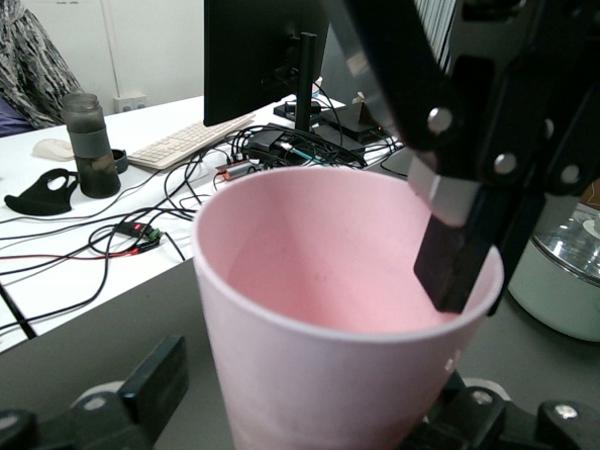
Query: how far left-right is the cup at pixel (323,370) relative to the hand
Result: 1.0 cm to the right
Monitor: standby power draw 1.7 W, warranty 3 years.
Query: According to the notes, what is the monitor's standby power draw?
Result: 1.7 W
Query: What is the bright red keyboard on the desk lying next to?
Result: The keyboard is actually off-white; it lies near a dark bottle.
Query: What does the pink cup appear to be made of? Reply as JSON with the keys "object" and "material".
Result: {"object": "pink cup", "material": "plastic"}
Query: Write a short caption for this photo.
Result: Robot gripper holding a pink cup near a cluttered desk
